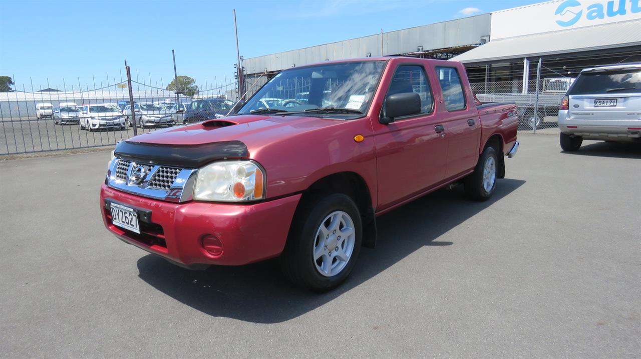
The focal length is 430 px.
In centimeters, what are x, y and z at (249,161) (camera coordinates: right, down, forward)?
(-45, -11, 268)

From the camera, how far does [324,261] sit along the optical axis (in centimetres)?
321

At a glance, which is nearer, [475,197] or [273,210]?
[273,210]

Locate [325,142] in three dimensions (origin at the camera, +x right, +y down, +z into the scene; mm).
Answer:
(34, -268, 3088)

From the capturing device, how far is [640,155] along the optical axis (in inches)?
366

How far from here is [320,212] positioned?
3002mm

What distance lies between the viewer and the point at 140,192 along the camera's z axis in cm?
301

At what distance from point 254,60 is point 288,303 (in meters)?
40.7

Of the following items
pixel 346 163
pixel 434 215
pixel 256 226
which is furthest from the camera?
pixel 434 215

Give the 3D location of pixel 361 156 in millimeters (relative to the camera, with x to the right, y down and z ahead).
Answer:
(323, -182, 3357)

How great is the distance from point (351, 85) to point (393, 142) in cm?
65

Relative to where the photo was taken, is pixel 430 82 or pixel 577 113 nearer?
pixel 430 82

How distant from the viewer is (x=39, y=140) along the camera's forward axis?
1792 cm

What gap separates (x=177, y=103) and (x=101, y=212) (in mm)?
16159

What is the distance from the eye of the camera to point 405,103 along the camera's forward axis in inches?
138

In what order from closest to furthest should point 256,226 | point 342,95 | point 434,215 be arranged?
point 256,226 < point 342,95 < point 434,215

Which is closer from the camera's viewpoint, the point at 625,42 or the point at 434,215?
the point at 434,215

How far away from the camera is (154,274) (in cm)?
368

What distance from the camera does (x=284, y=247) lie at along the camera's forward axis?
117 inches

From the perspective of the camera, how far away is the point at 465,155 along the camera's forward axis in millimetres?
4973

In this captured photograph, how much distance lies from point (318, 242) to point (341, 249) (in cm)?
29

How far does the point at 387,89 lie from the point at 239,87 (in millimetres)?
12407

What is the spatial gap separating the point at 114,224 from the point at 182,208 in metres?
0.95
